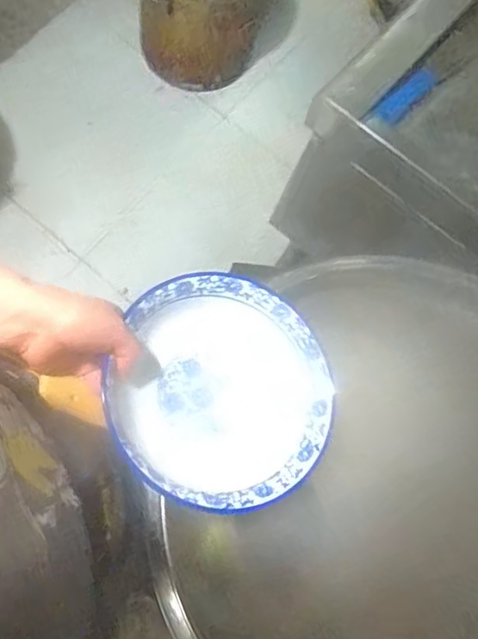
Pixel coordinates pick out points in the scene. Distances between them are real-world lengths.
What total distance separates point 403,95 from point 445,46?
4.34 inches

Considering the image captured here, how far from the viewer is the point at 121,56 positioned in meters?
1.629

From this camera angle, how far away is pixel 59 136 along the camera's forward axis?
5.329 feet

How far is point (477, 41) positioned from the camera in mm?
915

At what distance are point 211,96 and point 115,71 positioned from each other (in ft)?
0.941

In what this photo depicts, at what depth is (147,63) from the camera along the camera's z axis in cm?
162.0

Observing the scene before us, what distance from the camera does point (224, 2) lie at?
1.444 meters

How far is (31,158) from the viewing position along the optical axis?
5.263 feet

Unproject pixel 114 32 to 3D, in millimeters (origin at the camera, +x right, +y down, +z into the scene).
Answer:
(-368, -819, 1615)

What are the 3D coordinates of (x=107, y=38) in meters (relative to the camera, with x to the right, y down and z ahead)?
(-0.390, -0.803, 1.612)

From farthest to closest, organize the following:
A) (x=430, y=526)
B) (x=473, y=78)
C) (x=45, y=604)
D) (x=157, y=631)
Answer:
(x=473, y=78)
(x=430, y=526)
(x=157, y=631)
(x=45, y=604)

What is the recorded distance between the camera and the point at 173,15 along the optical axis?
1442 millimetres

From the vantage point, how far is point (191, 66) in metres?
1.623

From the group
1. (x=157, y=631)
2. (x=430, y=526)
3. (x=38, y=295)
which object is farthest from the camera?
(x=430, y=526)

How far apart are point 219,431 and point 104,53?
143.0 cm

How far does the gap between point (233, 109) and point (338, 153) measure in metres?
0.877

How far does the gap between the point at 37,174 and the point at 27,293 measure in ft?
4.406

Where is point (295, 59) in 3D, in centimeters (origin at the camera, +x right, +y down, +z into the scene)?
(14.2, -73.0, 167.7)

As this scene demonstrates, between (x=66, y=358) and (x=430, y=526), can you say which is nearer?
(x=66, y=358)

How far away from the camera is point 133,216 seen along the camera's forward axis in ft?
5.364

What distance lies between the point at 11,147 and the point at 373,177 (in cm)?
114.2

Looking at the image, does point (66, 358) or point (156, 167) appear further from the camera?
point (156, 167)
